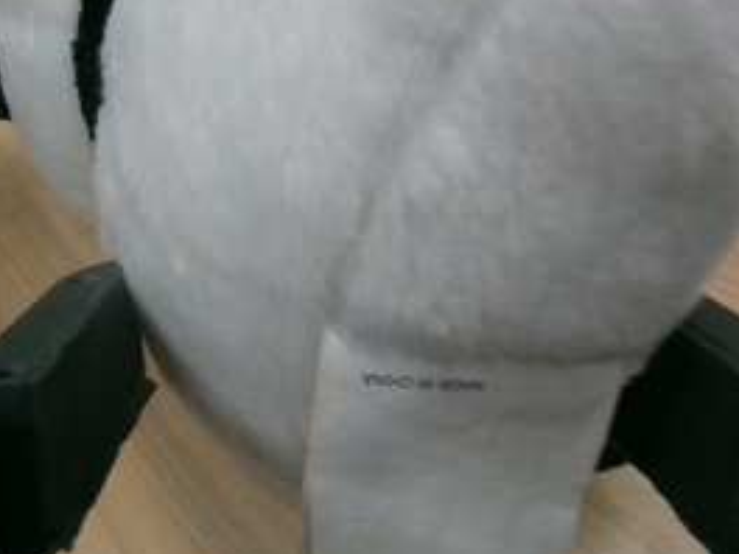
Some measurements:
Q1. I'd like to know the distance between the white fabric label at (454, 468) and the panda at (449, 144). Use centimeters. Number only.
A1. 3.6

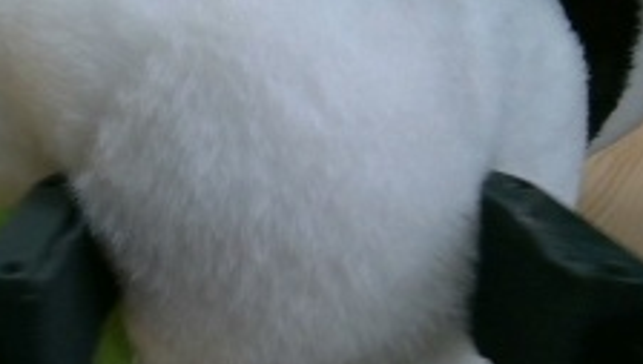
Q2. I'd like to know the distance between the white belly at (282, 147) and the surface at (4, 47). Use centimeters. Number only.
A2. 4.6

